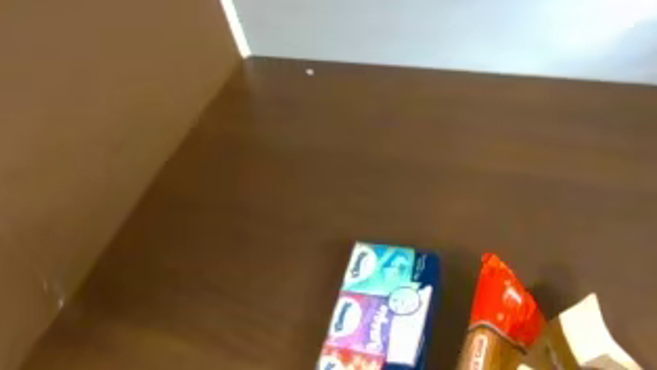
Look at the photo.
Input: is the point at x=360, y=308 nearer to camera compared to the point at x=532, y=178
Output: yes
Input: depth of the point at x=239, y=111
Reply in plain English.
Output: Close to 85.9 centimetres.
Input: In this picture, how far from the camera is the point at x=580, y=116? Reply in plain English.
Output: I'd say 72.0 centimetres.
